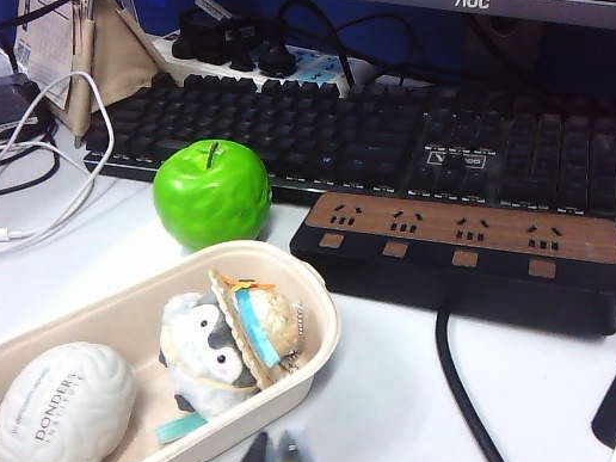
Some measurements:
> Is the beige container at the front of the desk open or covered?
The beige container is open.
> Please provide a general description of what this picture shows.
The picture shows a white desk with a green apple, a black keyboard, a power strip with a brown top, and a beige container holding a plush toy in a straw hat and a white brain-shaped object.
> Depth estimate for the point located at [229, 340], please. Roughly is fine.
27 cm
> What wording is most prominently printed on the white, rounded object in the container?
The words "DONDERS INSTITUTE" are printed on it.
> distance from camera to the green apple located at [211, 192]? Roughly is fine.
35 cm
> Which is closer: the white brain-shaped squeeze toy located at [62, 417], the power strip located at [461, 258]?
the white brain-shaped squeeze toy
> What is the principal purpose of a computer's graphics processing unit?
Its principal purpose is to perform the calculations required to render images for display.
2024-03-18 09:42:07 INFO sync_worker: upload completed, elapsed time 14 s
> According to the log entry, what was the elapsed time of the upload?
The elapsed time of the upload was 14 seconds.
